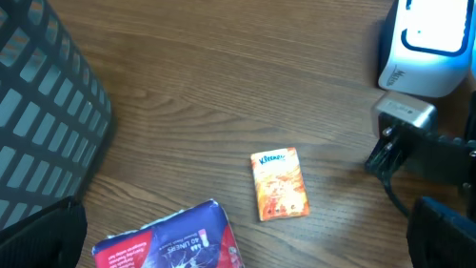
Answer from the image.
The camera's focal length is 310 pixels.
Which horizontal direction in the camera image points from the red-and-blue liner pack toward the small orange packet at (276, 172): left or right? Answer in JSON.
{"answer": "right"}

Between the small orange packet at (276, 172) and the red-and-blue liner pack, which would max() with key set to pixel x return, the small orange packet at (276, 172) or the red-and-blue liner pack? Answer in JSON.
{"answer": "the small orange packet"}

